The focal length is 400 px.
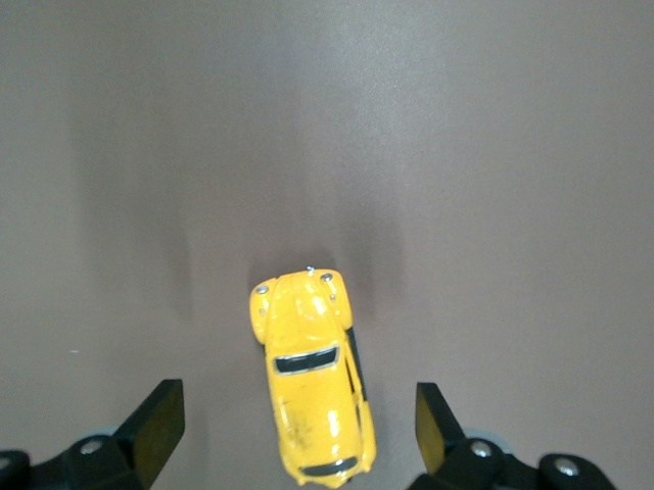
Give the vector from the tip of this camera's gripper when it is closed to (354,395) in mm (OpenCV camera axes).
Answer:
(22, 9, 17)

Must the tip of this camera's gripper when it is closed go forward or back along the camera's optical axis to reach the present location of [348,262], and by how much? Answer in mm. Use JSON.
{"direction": "forward", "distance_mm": 44}

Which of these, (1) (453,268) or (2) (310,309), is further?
(1) (453,268)

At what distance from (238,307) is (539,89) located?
7.75 inches

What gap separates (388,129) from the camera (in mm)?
208

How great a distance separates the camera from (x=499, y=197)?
20.8 cm

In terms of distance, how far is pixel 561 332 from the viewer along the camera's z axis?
209 millimetres

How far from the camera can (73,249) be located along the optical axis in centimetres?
20.5

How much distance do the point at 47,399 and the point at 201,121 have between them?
166 millimetres

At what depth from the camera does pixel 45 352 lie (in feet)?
0.67

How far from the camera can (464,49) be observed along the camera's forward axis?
20.8 cm

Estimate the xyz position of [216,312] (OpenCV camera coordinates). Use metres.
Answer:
(-0.059, 0.035, 0.206)

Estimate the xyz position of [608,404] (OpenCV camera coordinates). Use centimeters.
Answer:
(14.9, 8.4, 20.9)

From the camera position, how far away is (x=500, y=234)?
0.684 ft

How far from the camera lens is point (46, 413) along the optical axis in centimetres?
20.4

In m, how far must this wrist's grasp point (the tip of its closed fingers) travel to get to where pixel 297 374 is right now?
0.009

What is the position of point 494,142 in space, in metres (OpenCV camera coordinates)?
(0.087, -0.055, 0.208)

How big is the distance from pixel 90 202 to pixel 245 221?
0.08m

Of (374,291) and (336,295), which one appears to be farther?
(374,291)

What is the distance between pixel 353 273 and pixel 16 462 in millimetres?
147

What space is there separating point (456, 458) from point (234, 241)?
0.14 m

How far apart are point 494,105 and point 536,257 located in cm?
8.4

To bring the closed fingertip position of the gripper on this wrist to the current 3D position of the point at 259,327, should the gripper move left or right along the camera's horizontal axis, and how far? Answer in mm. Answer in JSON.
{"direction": "left", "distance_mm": 22}

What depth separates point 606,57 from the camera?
0.687ft

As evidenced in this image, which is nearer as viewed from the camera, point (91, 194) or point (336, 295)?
point (336, 295)
